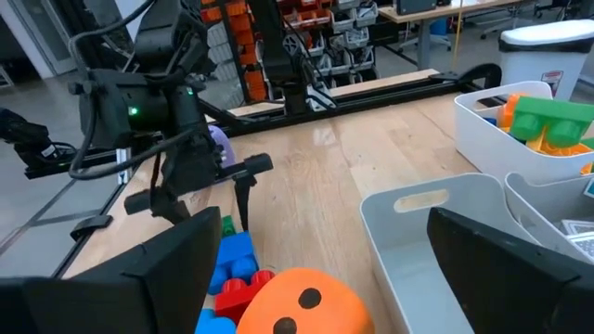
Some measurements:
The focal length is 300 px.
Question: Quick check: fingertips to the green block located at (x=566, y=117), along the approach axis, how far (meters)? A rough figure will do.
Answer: 0.20 m

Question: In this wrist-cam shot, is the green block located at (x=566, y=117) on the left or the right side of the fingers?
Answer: right

